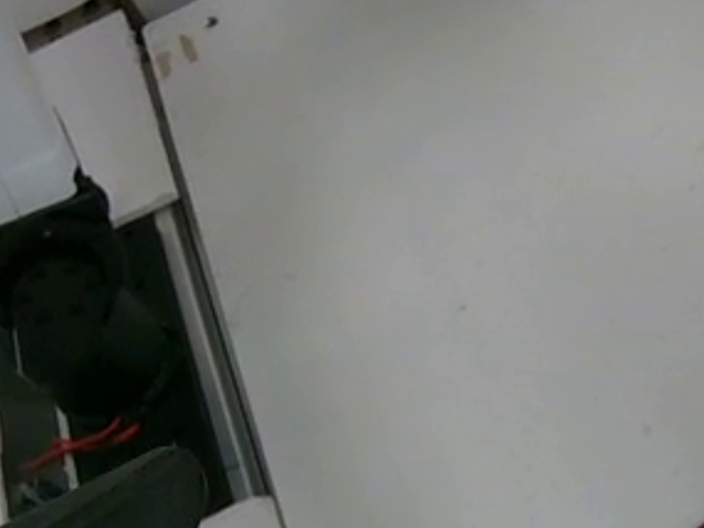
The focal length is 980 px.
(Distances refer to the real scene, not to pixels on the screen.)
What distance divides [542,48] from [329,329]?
206 millimetres

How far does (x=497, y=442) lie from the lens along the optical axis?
1.413 ft

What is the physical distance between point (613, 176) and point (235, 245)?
210 millimetres

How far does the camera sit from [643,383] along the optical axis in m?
0.420

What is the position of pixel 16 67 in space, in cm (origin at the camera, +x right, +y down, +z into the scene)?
(-11.9, -7.0, 38.0)

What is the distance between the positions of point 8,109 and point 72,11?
1.228 ft

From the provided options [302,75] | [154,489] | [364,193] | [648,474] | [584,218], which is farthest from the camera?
[302,75]

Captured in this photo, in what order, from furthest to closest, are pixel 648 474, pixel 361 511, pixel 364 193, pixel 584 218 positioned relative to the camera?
pixel 364 193
pixel 584 218
pixel 361 511
pixel 648 474

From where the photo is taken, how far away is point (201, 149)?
24.14 inches

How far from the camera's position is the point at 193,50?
2.202 ft

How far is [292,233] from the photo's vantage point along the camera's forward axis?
1.799 ft

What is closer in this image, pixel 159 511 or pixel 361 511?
pixel 159 511

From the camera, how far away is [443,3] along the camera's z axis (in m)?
0.612

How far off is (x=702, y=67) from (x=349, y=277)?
0.722 feet

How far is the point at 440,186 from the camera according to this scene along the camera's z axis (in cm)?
52.9

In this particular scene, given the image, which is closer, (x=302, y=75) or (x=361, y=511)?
(x=361, y=511)

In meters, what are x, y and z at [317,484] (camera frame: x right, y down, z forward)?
(-0.016, 0.102, 0.453)

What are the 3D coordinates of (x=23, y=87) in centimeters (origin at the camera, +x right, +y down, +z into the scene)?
(-11.8, -6.4, 38.4)

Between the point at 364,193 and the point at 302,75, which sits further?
the point at 302,75

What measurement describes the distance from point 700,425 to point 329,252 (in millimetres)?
219

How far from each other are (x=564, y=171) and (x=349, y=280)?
12.5 centimetres

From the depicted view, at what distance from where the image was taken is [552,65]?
55.0 centimetres

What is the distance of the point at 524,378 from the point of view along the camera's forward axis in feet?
1.457
